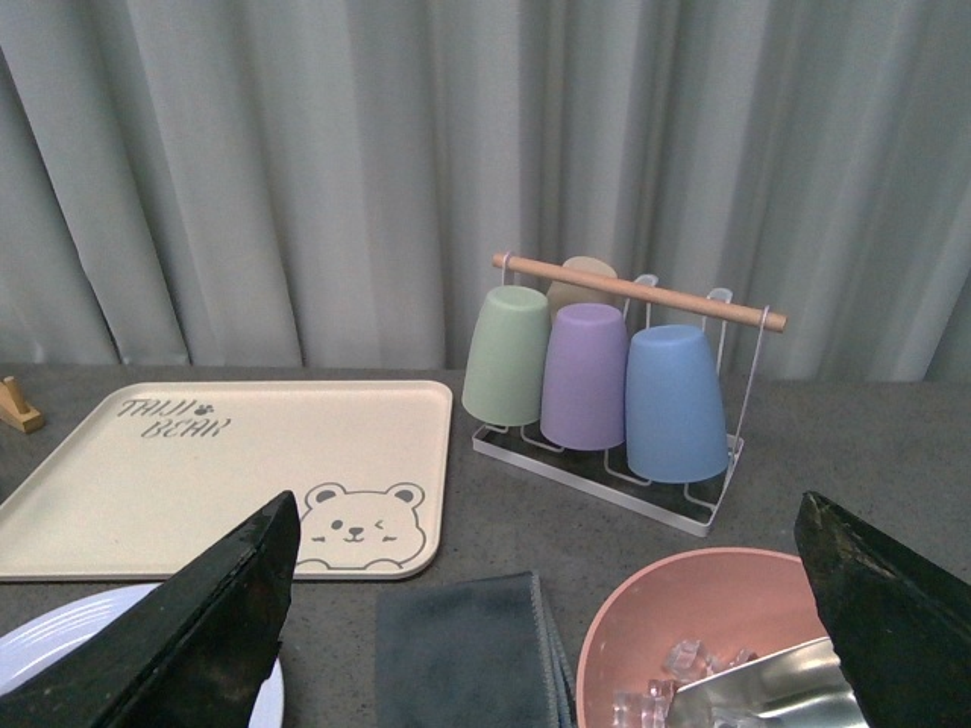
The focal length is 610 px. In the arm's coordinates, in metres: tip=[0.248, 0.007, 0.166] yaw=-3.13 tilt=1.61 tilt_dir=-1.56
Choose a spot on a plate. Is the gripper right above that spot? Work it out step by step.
Plate: pixel (64, 634)
Where the gripper would land: below the picture
Offset right in the picture ~ -0.293 m
Offset up in the picture ~ 0.187 m
Picture right, in the arm's axes = (cos(yaw), sin(yaw)) = (cos(-3.13), sin(-3.13)) = (-1.000, -0.012)
Picture up, in the arm's axes = (-sin(yaw), cos(yaw)) = (0.012, -1.000)
Move = offset right * picture right + offset up * picture up = -0.293 * (-1.000, -0.012) + 0.187 * (0.012, -1.000) = (0.295, -0.183) m
Goal = tip + move = (0.248, 0.007) + (0.295, -0.183) = (0.543, -0.176) m
Length of the move = sqrt(0.295**2 + (-0.183)**2) = 0.347 m
Lined up (within 0.02 m)? 0.347 >= 0.02, so no
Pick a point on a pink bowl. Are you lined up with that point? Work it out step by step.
Pink bowl: pixel (715, 639)
Where the gripper would land: below the picture
Offset right in the picture ~ 0.122 m
Offset up in the picture ~ 0.168 m
Picture right, in the arm's axes = (cos(yaw), sin(yaw)) = (cos(-3.13), sin(-3.13)) = (-1.000, -0.012)
Picture up, in the arm's axes = (-sin(yaw), cos(yaw)) = (0.012, -1.000)
Move = offset right * picture right + offset up * picture up = 0.122 * (-1.000, -0.012) + 0.168 * (0.012, -1.000) = (-0.120, -0.169) m
Goal = tip + move = (0.248, 0.007) + (-0.120, -0.169) = (0.128, -0.162) m
Length of the move = sqrt((-0.120)**2 + (-0.169)**2) = 0.207 m
Lined up (within 0.02 m)? 0.207 >= 0.02, so no
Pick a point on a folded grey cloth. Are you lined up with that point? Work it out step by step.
Folded grey cloth: pixel (463, 654)
Where the gripper would land: below the picture
Offset right in the picture ~ -0.032 m
Offset up in the picture ~ 0.182 m
Picture right, in the arm's axes = (cos(yaw), sin(yaw)) = (cos(-3.13), sin(-3.13)) = (-1.000, -0.012)
Picture up, in the arm's axes = (-sin(yaw), cos(yaw)) = (0.012, -1.000)
Move = offset right * picture right + offset up * picture up = -0.032 * (-1.000, -0.012) + 0.182 * (0.012, -1.000) = (0.034, -0.182) m
Goal = tip + move = (0.248, 0.007) + (0.034, -0.182) = (0.282, -0.175) m
Length of the move = sqrt(0.034**2 + (-0.182)**2) = 0.185 m
Lined up (within 0.02 m)? 0.185 >= 0.02, so no
